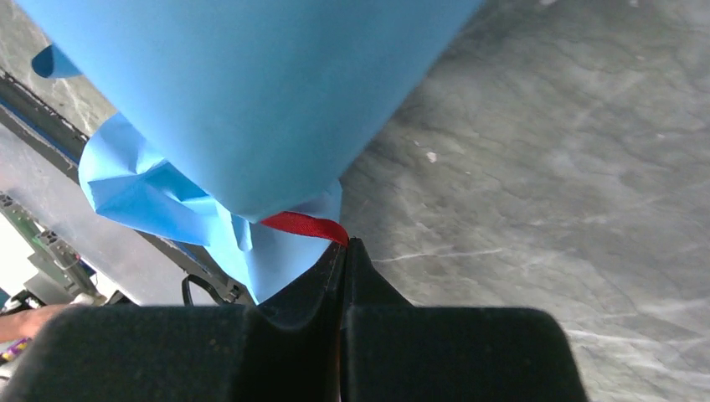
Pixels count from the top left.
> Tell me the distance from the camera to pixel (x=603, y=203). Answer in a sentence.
The camera is 12.2 cm from pixel (x=603, y=203).
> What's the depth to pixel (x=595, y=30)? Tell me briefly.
9.5 cm, roughly.
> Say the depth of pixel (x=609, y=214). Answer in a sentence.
It's roughly 12.3 cm from the lens.
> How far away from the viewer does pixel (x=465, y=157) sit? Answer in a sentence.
It's 13.8 cm away.
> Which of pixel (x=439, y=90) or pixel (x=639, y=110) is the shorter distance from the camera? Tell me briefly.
Pixel (x=639, y=110), by the look of it.
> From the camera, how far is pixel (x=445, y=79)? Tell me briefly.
Around 12.3 cm.
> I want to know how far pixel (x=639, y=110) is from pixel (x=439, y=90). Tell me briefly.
Roughly 5.8 cm in a straight line.
